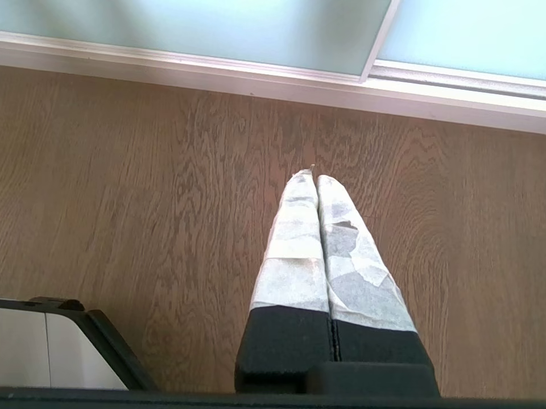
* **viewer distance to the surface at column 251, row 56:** 0.674 m
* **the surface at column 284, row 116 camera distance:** 0.759 m
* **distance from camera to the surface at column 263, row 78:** 0.718 m
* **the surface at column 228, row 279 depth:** 0.678 m
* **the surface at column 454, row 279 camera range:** 0.697 m
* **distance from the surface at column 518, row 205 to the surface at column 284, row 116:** 0.513 m
